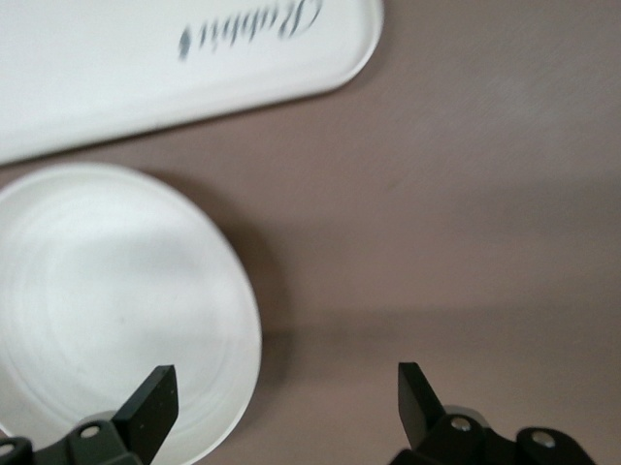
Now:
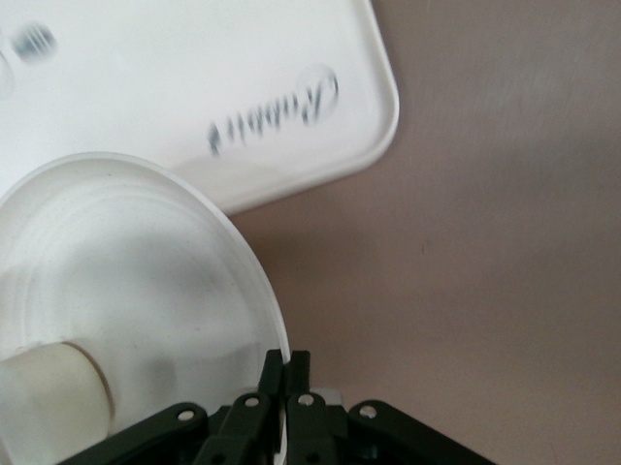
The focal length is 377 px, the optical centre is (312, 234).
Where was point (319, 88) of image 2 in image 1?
[302, 2]
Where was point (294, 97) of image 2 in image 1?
[275, 8]
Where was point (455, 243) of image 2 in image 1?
[421, 187]
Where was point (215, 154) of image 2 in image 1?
[183, 59]
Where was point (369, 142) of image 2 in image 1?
[345, 67]
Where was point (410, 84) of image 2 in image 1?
[397, 11]
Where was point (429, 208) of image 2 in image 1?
[399, 147]
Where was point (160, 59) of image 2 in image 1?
out of view
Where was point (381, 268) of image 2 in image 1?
[341, 205]
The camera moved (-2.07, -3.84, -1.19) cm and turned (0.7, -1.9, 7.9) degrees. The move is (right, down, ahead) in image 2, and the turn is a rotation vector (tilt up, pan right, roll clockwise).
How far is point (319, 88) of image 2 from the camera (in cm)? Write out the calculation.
Match in image 1: (302, 2)
Lens distortion: small
Without the rotation = (302, 2) rotated by (-0.7, 1.9, -7.9) degrees = (283, 11)
Shift in y = 11 - 88 = -77 px
Pixels from centre = 11 - 234 = -223 px
Depth = (focal length × move down - pixels from centre × move ahead) / shift = (377 × (-3.84) - (-223) × (-1.19)) / (-77) = (-1447.68 - 265.37) / (-77) = -1713.05 / (-77) = 22.2 cm
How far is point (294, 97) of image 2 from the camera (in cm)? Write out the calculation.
Match in image 1: (275, 8)
Lens distortion: small
Without the rotation = (275, 8) rotated by (-0.7, 1.9, -7.9) degrees = (258, 21)
Shift in y = 21 - 97 = -76 px
Pixels from centre = 21 - 234 = -213 px
Depth = (focal length × move down - pixels from centre × move ahead) / shift = (377 × (-3.84) - (-213) × (-1.19)) / (-76) = (-1447.68 - 253.47) / (-76) = -1701.15 / (-76) = 22.4 cm
